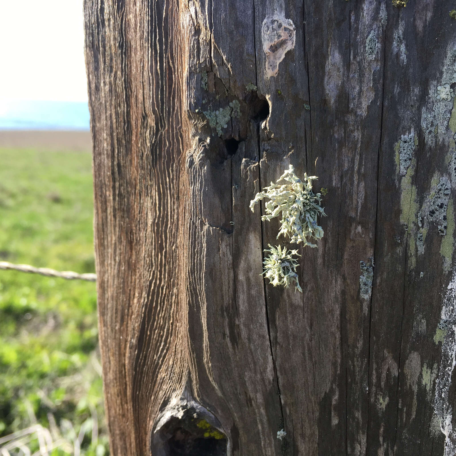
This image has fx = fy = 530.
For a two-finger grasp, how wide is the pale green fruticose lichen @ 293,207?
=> I'd say 4 cm.
